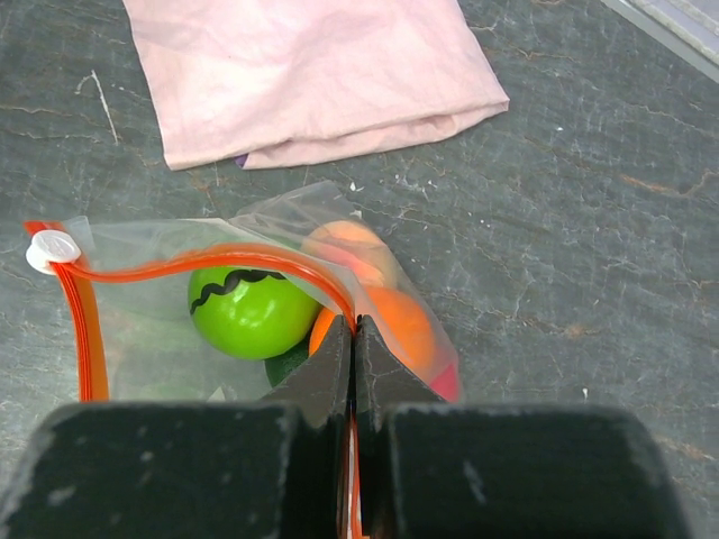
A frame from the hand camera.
From the viewpoint of this photo, the zip-top bag at (x=147, y=359) is fourteen inches away.
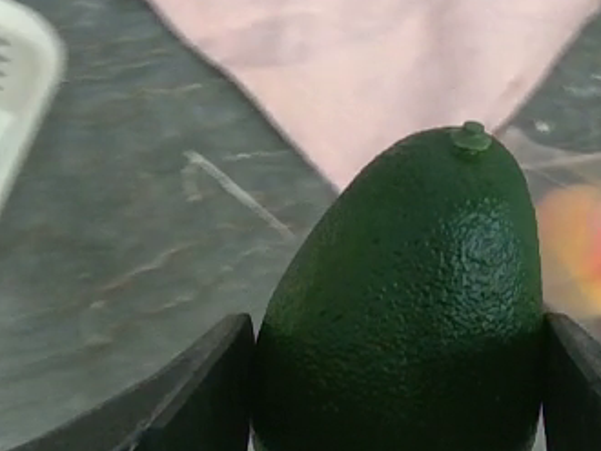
From the viewpoint of this photo, the spot at (x=42, y=2) is fourteen inches away.
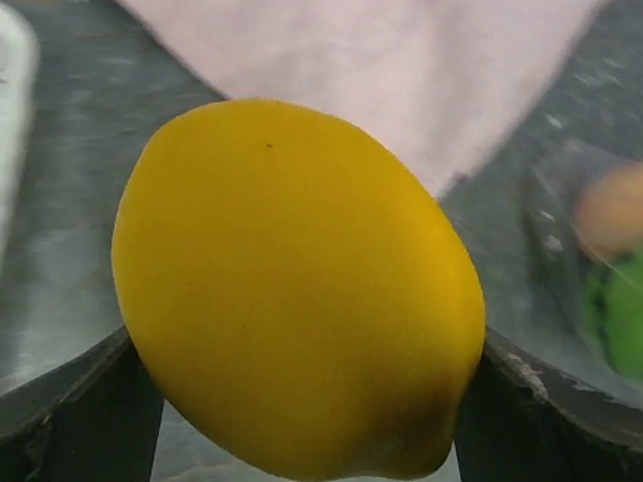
From the viewpoint of this photo, the yellow fruit at (x=297, y=291) is four inches away.
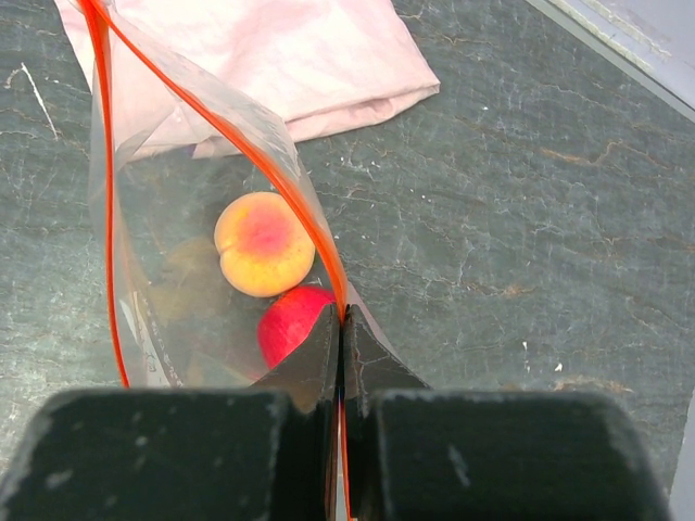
From the viewpoint of this photo, the pink cloth at (x=273, y=55) is fifteen inches away.
